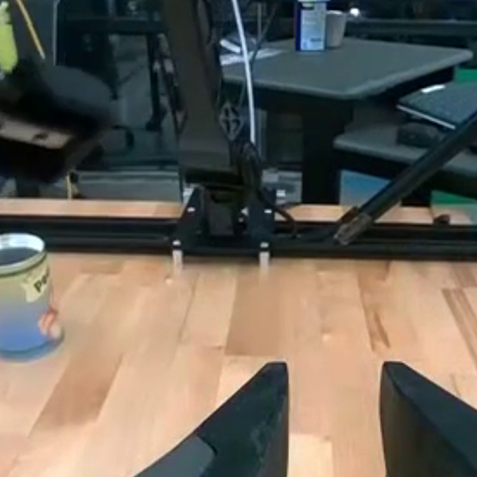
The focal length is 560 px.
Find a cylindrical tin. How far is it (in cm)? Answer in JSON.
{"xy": [7, 256], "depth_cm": 49.1}
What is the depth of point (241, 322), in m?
0.580
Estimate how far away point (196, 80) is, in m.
0.569
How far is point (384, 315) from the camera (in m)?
0.598
